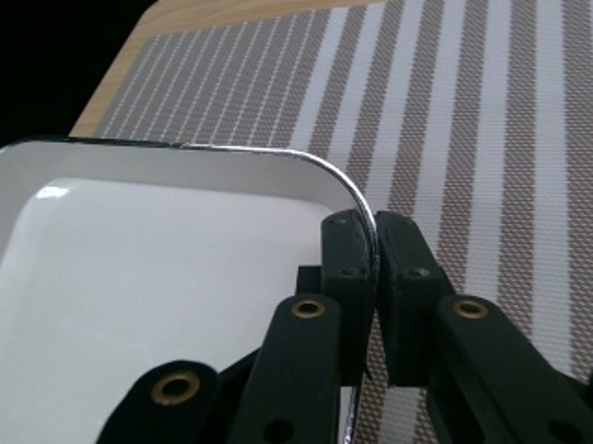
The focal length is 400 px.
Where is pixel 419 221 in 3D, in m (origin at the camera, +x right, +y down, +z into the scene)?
(0.050, 0.000, 0.160)

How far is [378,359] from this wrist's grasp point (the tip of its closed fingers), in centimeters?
4.9

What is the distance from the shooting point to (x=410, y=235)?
3.48 inches

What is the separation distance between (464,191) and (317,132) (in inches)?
3.14

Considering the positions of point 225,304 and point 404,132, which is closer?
point 225,304

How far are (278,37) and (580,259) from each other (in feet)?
0.678

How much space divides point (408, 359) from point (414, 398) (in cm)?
6.8

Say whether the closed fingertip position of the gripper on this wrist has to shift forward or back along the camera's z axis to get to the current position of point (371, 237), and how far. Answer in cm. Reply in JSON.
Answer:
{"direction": "back", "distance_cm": 1.8}

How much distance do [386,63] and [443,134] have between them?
0.188ft

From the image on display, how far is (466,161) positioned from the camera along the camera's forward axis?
0.536 ft

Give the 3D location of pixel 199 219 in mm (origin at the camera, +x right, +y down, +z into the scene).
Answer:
(-36, -1, 154)

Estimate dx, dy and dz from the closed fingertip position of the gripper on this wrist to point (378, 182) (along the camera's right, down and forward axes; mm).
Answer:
(18, -24, 64)

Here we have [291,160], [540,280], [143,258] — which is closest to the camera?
[291,160]

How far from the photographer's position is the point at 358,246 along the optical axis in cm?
8.5

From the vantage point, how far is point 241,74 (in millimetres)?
248

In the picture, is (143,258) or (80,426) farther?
(143,258)

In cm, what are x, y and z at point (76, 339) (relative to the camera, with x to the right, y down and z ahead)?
(-7.6, 4.1, 14.6)

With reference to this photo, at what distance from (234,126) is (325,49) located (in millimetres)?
69

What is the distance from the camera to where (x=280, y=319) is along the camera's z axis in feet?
0.219

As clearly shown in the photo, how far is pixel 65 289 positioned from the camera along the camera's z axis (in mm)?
158

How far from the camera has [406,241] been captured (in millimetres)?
86

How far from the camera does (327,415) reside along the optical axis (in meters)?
0.048

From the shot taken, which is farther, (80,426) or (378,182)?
(378,182)

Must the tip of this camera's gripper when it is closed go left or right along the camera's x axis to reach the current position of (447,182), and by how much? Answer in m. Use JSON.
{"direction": "right", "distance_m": 0.044}

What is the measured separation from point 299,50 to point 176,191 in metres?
0.125

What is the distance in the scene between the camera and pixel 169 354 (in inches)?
5.15

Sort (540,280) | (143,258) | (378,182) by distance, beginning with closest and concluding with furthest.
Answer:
(540,280), (143,258), (378,182)
